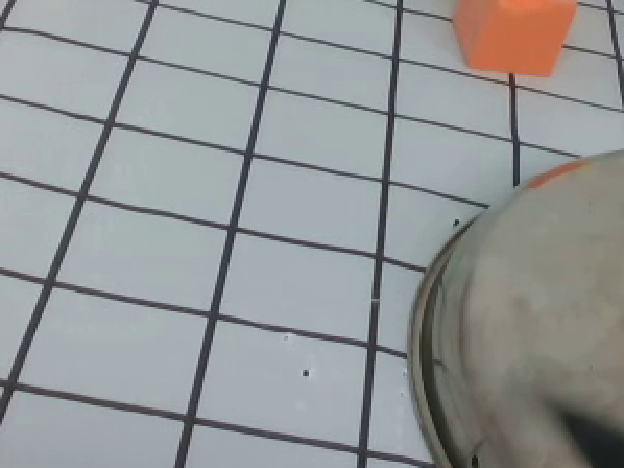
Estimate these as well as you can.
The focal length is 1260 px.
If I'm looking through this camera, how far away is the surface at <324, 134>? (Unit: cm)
46.6 cm, roughly.
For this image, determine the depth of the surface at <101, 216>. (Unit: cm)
That's 40.8 cm.
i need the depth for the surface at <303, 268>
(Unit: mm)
The camera is 408 mm from the surface at <303, 268>.
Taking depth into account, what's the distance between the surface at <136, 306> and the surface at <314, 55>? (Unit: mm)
About 164 mm, straight-line.
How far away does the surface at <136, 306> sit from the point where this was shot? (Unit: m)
The depth is 0.381 m.
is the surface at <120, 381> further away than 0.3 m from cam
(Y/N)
Y
